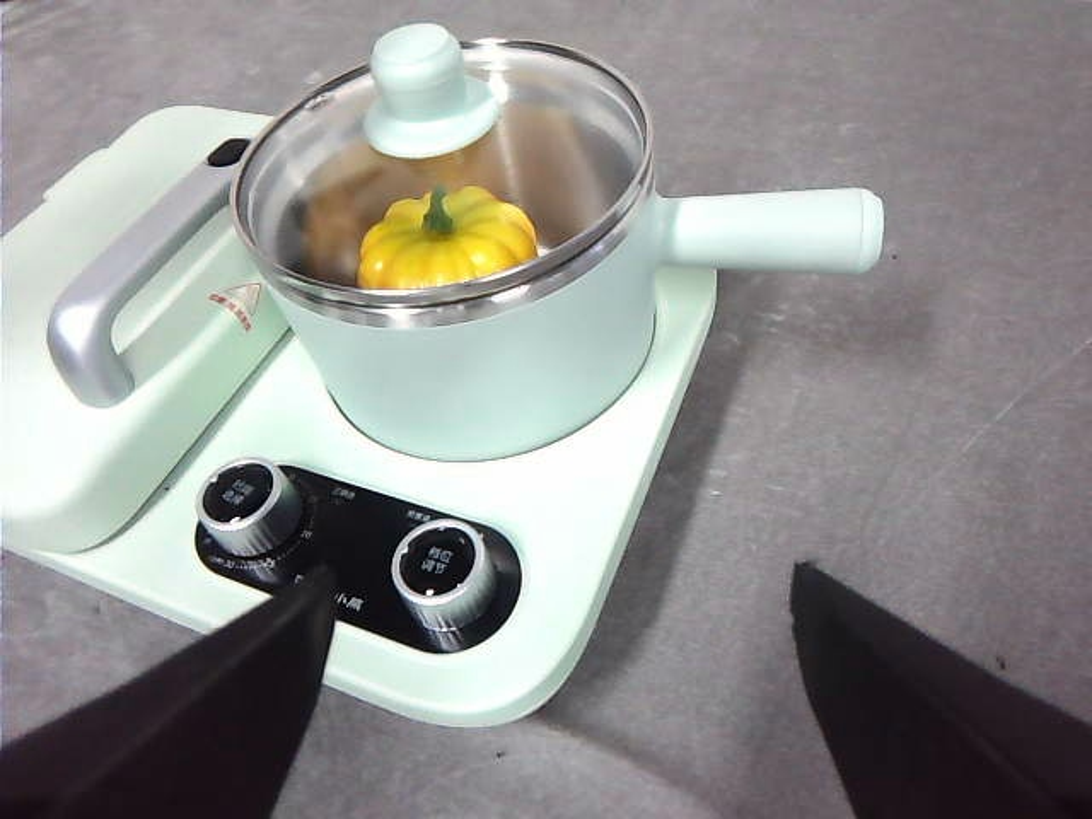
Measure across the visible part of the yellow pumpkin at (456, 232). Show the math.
Real size ≈ 7.2 cm
Edge pixels: (360, 249), (528, 221)
Size in pixels = √((528 - 360)² + (249 - 221)²) = 170 px
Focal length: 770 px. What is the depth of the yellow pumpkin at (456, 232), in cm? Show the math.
Distance from the camera = focal length · real size / size in pixels = 770 · 7.2 / 170 = 32.6 cm
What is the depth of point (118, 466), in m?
0.30
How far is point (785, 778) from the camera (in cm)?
27.4
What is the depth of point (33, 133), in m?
0.64
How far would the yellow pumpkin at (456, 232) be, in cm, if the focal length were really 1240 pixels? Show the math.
Distance from the camera = focal length · real size / size in pixels = 1240 · 7.2 / 170 = 52.5 cm
